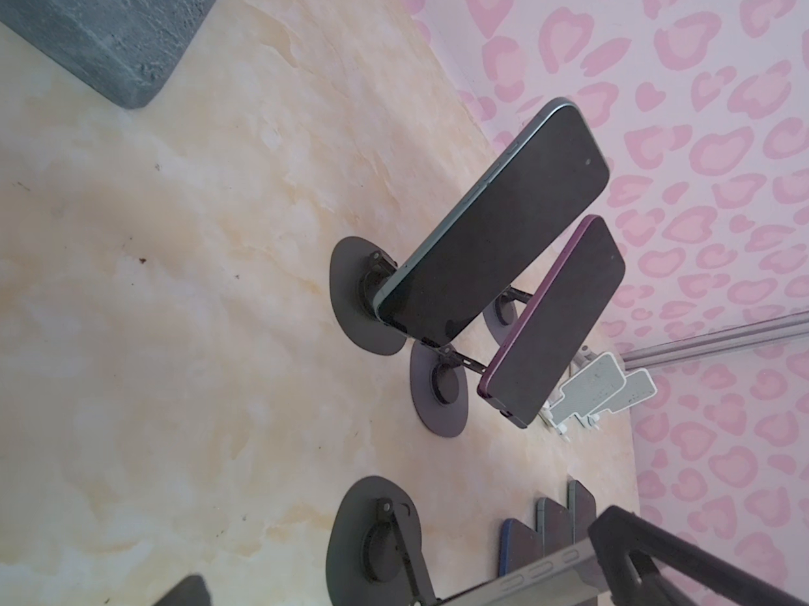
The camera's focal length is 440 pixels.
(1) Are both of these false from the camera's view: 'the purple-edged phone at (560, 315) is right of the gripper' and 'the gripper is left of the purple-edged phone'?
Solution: no
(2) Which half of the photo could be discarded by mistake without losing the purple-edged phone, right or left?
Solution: left
